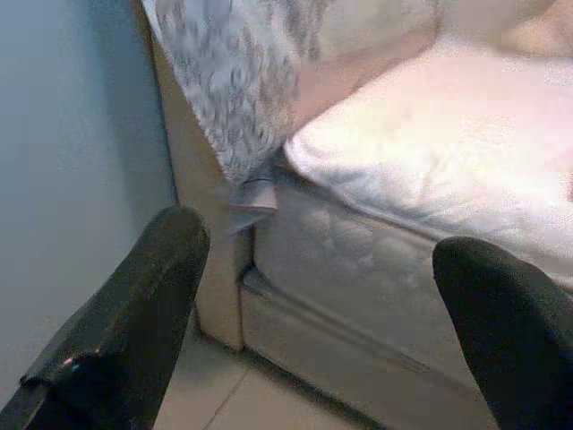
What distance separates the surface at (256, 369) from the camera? 93.0 centimeters
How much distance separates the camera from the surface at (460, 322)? 9.0 centimeters
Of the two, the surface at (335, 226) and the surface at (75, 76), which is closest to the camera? the surface at (75, 76)
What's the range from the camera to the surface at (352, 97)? 70.9 centimeters
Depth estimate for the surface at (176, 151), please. 59.7 centimeters
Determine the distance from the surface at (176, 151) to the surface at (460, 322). 57.1 centimeters
